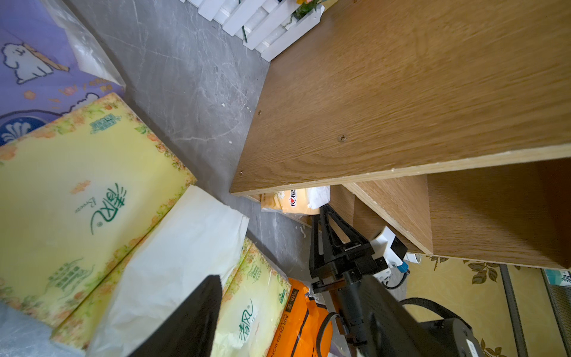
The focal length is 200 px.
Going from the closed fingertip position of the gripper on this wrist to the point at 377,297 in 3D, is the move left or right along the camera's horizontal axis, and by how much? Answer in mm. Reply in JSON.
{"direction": "right", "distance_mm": 35}

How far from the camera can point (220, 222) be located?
17.1 cm

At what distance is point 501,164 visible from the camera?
103 millimetres

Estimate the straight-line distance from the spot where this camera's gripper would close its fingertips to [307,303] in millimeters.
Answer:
196

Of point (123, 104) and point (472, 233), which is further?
point (472, 233)

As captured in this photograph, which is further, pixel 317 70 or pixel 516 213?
pixel 516 213

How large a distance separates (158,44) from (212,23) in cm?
9.2

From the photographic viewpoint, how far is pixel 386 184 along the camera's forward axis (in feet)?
0.720

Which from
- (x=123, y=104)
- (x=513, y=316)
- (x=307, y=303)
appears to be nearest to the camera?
(x=123, y=104)

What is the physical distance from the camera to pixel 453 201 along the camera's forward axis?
355 mm

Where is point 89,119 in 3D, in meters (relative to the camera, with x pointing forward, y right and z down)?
(0.139, -0.138, -0.035)

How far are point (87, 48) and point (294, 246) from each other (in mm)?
329

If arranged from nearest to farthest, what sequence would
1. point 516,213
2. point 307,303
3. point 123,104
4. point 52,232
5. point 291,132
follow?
1. point 52,232
2. point 123,104
3. point 291,132
4. point 307,303
5. point 516,213

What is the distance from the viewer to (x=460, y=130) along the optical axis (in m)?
0.115

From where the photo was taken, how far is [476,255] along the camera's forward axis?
307mm

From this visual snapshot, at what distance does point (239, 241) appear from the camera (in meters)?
0.196

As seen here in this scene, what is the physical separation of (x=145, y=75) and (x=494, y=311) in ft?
3.415

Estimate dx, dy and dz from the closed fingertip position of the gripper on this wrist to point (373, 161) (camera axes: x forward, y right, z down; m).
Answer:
(0.048, 0.062, -0.059)

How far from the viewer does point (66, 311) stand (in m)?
0.121

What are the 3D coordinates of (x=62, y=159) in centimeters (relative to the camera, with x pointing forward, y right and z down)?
(12.6, -14.2, -0.8)

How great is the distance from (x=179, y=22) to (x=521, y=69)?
12.66 inches

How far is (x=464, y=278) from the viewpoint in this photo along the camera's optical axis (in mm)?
728

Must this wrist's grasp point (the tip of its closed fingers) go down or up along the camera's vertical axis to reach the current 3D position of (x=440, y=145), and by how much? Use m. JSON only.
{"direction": "up", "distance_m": 0.066}

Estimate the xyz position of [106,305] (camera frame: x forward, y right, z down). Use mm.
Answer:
(133, -120, 83)

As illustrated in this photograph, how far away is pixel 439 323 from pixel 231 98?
0.341m

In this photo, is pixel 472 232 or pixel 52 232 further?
pixel 472 232

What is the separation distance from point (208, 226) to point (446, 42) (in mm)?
219
